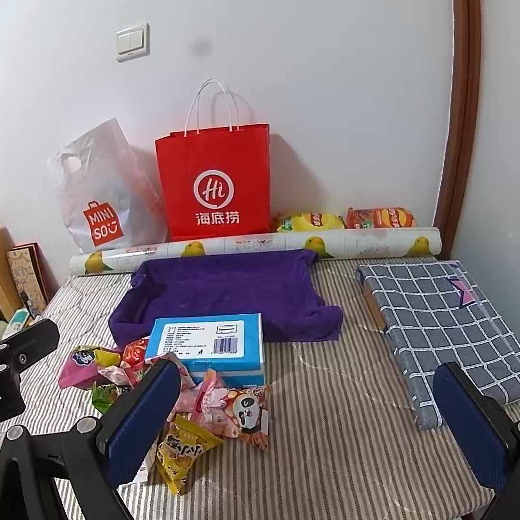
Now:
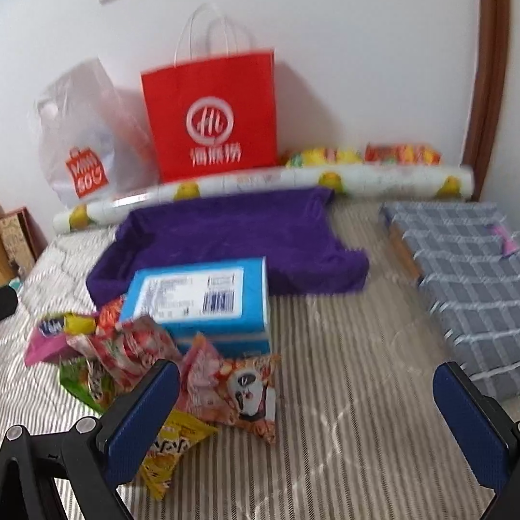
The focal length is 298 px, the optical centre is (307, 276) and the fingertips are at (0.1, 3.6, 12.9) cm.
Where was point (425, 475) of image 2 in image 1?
[384, 477]
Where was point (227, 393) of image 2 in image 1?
[232, 413]
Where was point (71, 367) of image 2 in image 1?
[102, 390]
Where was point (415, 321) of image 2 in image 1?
[380, 361]
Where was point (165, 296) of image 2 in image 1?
[182, 339]
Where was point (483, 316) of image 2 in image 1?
[438, 356]
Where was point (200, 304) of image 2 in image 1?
[211, 346]
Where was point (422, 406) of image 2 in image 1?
[382, 426]
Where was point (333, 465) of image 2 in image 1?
[311, 468]
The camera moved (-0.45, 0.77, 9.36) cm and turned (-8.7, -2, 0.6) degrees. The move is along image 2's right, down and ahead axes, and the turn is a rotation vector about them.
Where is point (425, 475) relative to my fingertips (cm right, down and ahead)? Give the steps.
In image 1: (384, 477)
Lens distortion: significant, but it mostly cancels in the depth
Corrected for the turn = (384, 477) rotated by (8.7, 2, -0.6) degrees = (390, 418)
Parallax in y = 418 - 475 = -57 px
Pixels from centre = 418 - 276 = 142 px
Depth = (focal length × move down - pixels from centre × move ahead) / parallax = (298 × 0.77 - 142 × 9.36) / (-57) = (229.46 - 1329.12) / (-57) = -1099.66 / (-57) = 19.3 cm
Right of the camera ≈ 9.8 cm
Down from the camera ≈ 16.6 cm
Offset = (right, down, depth) - fingertips = (9.8, 16.6, 19.3) - (0.1, 3.6, 12.9) = (9.7, 13.0, 6.4) cm
Is that point where the fingertips would close? no
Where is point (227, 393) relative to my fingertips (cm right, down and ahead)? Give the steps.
In image 1: (232, 413)
Lens distortion: too large to triangulate
Estimated depth ≈ 22.9 cm
Right of the camera ≈ -6.7 cm
Down from the camera ≈ 9.8 cm
Offset = (right, down, depth) - fingertips = (-6.7, 9.8, 22.9) - (0.1, 3.6, 12.9) = (-6.8, 6.2, 10.0) cm
Is that point where the fingertips would close? no
